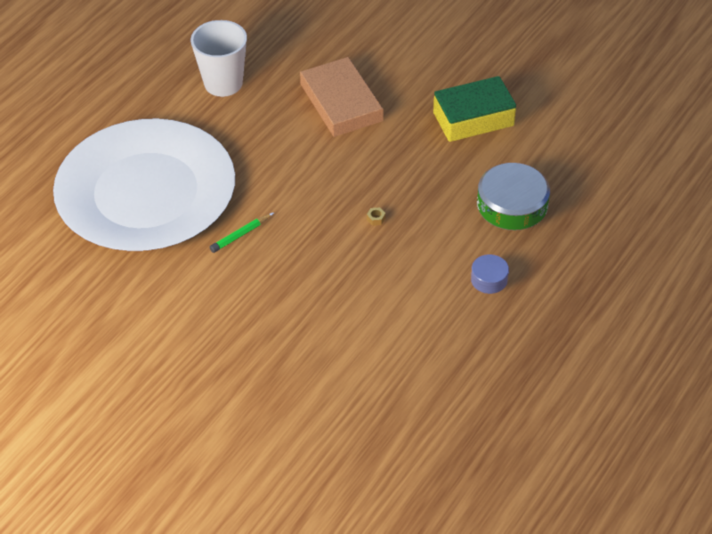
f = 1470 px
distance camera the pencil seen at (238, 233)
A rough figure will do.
1.7 m.
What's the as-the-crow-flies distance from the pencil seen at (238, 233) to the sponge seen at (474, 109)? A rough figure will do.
0.3 m.
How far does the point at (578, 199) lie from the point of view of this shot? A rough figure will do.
1.8 m.
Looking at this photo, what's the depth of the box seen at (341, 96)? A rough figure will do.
1.9 m.
